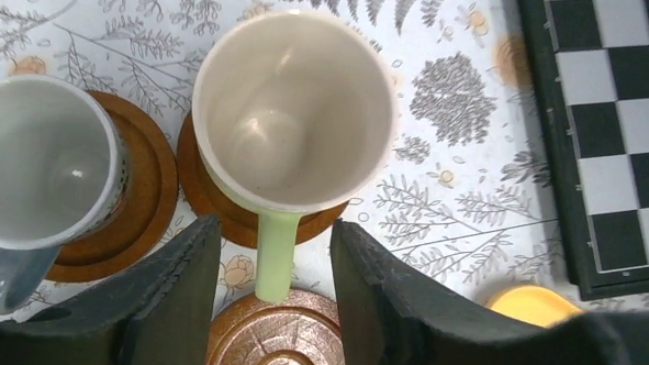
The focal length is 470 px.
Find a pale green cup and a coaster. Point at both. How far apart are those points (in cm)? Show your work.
Pale green cup: pixel (294, 96), depth ~ 25.1 cm
Coaster: pixel (210, 201), depth ~ 27.3 cm
Offset across the image ~ 7.5 cm
Depth offset = 27.3 - 25.1 = 2.2 cm
Distance = sqrt(offset across the image**2 + depth offset**2) = sqrt(7.5**2 + 2.2**2) = 7.8 cm
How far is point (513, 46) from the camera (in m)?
0.324
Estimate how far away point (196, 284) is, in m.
0.112
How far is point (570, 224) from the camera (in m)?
0.292
